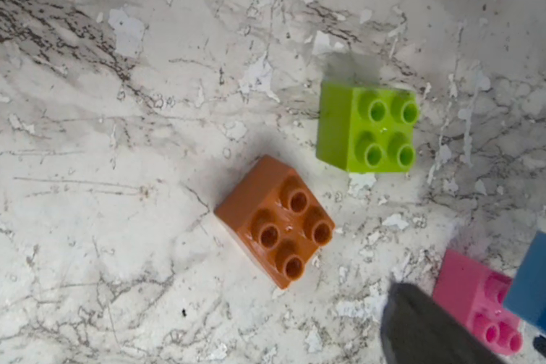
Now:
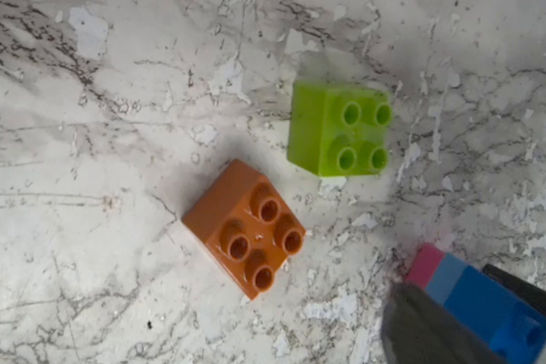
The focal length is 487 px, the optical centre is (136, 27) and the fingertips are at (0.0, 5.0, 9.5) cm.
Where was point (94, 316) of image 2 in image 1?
[131, 301]
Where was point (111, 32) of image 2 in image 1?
[146, 32]
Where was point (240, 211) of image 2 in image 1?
[270, 202]
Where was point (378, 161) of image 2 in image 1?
[406, 159]
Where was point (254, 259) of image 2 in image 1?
[284, 249]
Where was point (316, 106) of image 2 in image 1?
[343, 104]
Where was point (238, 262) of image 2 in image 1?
[268, 251]
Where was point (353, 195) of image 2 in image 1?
[383, 194]
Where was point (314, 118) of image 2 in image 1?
[341, 115]
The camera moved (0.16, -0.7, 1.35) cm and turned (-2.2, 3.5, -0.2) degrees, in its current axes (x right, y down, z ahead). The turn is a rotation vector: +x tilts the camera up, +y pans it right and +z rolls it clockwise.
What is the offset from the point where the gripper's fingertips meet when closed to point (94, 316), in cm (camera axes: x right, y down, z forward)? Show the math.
Match in image 1: (131, 301)
Lens distortion: small
With the camera's turn undone = (131, 301) rotated by (2.2, -3.5, 0.2) degrees = (101, 277)
Parallax in y = 277 - 316 = -39 px
Pixels from centre = 277 - 27 = 250 px
Depth = (focal length * move down - pixels from centre * move ahead) / parallax = (487 * (-0.7) - 250 * 1.35) / (-39) = (-340.9 - 337.5) / (-39) = -678.4 / (-39) = 17.4 cm
Right of the camera ~ -1.5 cm
Down from the camera ~ 9.7 cm
From the fingertips = (right, down, depth) - fingertips = (-1.5, 9.7, 17.4) - (0.0, 5.0, 9.5) = (-1.5, 4.7, 7.9) cm
Between the fingers? no
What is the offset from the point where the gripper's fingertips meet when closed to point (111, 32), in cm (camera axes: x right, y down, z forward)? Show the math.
Match in image 1: (146, 32)
Lens distortion: small
With the camera's turn undone = (146, 32) rotated by (2.2, -3.5, 0.2) degrees = (116, 13)
Parallax in y = 13 - 32 = -19 px
Pixels from centre = 13 - 27 = -14 px
Depth = (focal length * move down - pixels from centre * move ahead) / parallax = (487 * (-0.7) - (-14) * 1.35) / (-19) = (-340.9 - (-18.9)) / (-19) = -322 / (-19) = 16.9 cm
Right of the camera = (x - centre x) * depth / focal length = (111 - 136) * 16.9 / 487 = -0.9 cm
Down from the camera = (y - centre y) * depth / focal length = (32 - 27) * 16.9 / 487 = 0.2 cm
From the fingertips = (right, down, depth) - fingertips = (-0.9, 0.2, 16.9) - (0.0, 5.0, 9.5) = (-0.9, -4.8, 7.4) cm
Between the fingers? no
